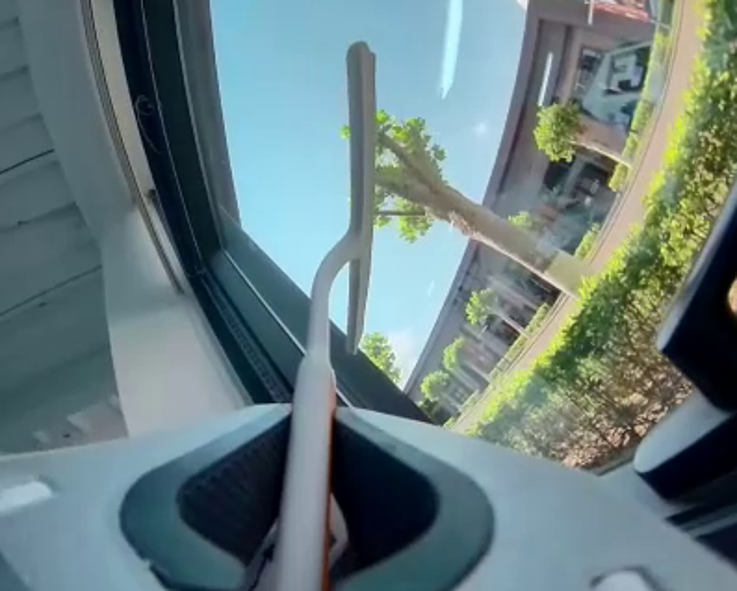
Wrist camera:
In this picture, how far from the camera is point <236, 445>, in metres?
0.072
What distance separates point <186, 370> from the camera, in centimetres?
46.9
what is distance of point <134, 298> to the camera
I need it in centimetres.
56.3
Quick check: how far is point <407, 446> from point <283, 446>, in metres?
0.045
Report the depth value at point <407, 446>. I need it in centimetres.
8.2
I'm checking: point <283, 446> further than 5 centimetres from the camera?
yes
